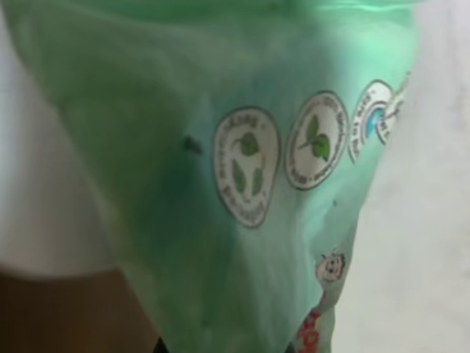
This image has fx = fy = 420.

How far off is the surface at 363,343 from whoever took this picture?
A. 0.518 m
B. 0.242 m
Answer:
B.
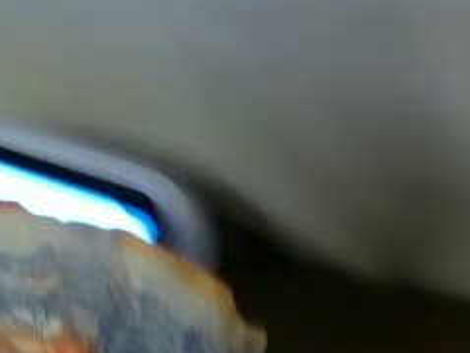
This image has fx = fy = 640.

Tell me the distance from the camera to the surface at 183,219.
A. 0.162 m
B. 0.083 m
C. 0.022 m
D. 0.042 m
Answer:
A.
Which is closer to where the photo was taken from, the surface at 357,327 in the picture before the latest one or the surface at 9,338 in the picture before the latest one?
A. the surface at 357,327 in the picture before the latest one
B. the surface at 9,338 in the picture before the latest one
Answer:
B.
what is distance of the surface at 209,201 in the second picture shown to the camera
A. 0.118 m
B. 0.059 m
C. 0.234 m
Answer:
C.
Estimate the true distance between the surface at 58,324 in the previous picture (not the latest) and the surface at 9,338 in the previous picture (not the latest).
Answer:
0.019 m
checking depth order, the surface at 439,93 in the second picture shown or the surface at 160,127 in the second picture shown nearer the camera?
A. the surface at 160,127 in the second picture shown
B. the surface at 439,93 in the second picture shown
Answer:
B.
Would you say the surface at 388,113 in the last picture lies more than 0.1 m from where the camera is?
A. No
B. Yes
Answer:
B.
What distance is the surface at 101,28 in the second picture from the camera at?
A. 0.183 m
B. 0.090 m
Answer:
A.
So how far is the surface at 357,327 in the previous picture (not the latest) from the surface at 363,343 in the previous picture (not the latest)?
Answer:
0.011 m
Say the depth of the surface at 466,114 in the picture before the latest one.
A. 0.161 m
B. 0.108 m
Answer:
A.
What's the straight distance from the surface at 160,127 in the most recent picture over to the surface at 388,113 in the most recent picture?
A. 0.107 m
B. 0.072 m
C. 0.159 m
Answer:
B.
